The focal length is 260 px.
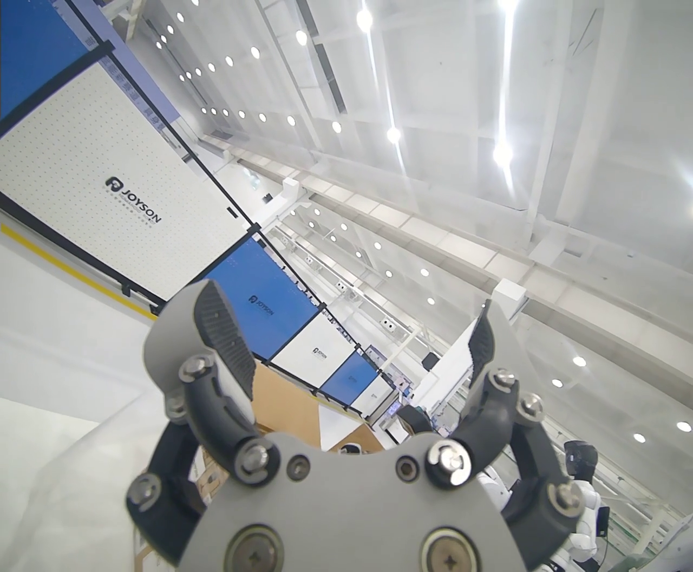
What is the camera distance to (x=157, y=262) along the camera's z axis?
2.08m

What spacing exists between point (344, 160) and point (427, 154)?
4.22m

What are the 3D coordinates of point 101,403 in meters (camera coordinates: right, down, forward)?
(-1.173, 0.546, 1.119)

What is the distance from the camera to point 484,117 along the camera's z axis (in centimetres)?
708.0

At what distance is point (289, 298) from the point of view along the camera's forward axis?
312.7 centimetres

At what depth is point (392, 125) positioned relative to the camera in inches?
358.53

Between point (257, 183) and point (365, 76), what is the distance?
9.08m

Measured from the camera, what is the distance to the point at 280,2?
7968 millimetres

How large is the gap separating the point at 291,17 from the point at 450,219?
8890 mm

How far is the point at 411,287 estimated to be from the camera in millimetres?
13128

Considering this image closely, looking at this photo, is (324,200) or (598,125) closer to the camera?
(598,125)

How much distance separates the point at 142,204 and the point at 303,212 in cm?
1346.5

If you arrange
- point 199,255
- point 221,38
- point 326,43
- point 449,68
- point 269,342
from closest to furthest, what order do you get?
point 199,255 < point 269,342 < point 449,68 < point 326,43 < point 221,38

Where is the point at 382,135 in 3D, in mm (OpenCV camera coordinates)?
(1056, -5735, 9719)

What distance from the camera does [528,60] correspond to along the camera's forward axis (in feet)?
18.14

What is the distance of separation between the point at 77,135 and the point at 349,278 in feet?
40.07

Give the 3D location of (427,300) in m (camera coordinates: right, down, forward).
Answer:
(3.562, 0.724, 12.547)

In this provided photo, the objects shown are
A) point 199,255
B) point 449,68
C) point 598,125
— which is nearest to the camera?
point 199,255

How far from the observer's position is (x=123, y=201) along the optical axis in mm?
1759

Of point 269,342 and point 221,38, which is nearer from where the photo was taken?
point 269,342

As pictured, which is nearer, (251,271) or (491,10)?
(251,271)

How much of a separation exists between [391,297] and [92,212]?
12.03m

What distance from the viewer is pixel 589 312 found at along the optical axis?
6718mm
